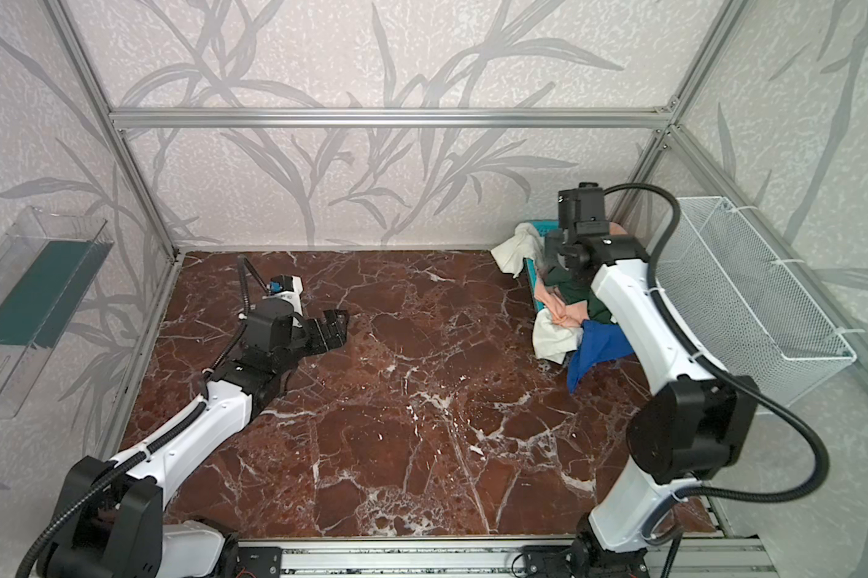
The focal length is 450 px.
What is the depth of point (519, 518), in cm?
80.8
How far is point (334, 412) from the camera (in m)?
0.947
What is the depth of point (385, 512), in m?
0.814
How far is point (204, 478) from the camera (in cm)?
85.9
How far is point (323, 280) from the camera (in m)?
1.174
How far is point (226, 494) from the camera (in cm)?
83.7
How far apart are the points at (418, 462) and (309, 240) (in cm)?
67.1
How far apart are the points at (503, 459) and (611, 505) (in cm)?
26.9
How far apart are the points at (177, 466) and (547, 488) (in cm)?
68.1
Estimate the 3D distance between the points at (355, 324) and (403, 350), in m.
0.130
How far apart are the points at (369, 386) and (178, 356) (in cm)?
44.2
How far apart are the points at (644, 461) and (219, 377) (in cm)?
53.2
